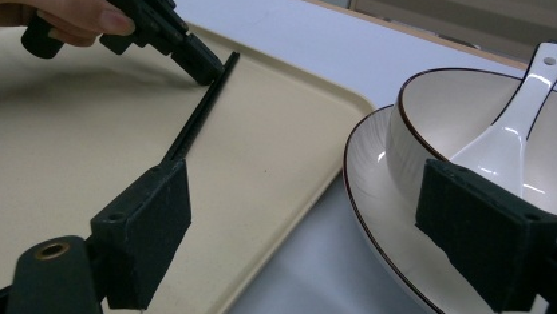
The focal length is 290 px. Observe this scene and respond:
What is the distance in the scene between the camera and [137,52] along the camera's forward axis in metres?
0.293

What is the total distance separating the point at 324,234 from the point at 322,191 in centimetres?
2.4

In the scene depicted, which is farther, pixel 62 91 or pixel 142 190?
pixel 62 91

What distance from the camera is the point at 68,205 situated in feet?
0.525

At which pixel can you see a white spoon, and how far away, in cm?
(509, 130), 16.0 cm

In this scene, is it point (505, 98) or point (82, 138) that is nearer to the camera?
point (505, 98)

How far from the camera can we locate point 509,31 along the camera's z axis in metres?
1.111

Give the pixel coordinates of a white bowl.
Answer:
[423, 130]

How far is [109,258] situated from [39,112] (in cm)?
21.3

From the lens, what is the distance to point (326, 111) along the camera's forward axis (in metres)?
0.247

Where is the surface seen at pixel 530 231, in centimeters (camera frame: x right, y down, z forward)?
(5.4, 1.6, 6.2)

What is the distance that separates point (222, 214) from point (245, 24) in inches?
11.60

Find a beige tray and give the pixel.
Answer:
(81, 130)

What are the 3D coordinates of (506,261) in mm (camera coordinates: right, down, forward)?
(53, 24, 67)

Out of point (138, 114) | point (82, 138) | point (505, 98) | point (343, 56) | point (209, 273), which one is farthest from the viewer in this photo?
point (343, 56)

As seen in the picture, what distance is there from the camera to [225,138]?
0.693ft

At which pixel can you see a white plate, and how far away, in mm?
[376, 217], 166 mm

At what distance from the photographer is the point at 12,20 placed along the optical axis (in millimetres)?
212

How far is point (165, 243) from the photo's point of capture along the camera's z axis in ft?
0.260

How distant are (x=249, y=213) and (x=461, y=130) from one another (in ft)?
0.448

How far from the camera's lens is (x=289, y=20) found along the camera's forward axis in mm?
401
